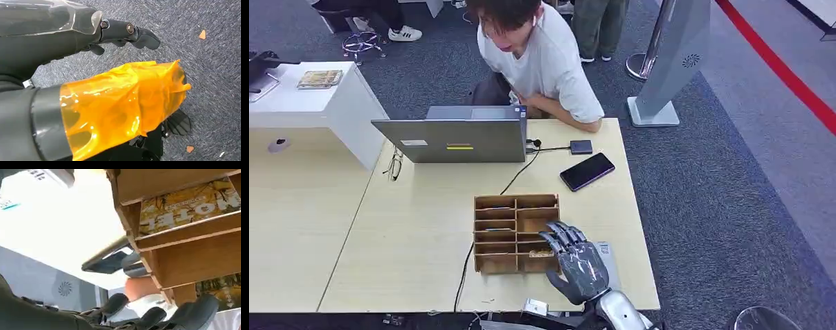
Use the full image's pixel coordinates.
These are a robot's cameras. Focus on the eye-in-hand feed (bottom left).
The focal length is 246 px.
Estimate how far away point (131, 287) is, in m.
0.632
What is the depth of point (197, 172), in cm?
14.9
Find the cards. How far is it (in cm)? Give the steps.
Pixel: (190, 205)
Endpoints: (140, 218), (237, 193)
Span in the image = sqrt((237 - 140)**2 + (218 - 193)**2) = 100 px
Real span ~ 5.5 cm
Depth = focal length * real span / span in the image = 246 * 5.5 / 100 = 13.5 cm
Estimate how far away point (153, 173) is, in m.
0.157
